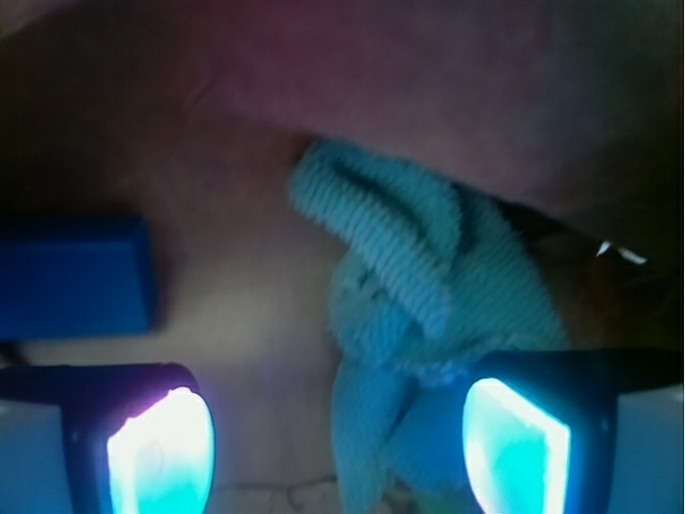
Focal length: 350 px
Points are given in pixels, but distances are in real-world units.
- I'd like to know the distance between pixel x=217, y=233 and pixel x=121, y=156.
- 30 mm
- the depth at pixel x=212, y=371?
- 106 mm
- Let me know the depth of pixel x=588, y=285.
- 89 mm
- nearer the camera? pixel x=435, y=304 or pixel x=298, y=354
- pixel x=435, y=304
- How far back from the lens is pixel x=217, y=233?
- 97 mm
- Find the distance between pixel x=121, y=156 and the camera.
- 86 mm
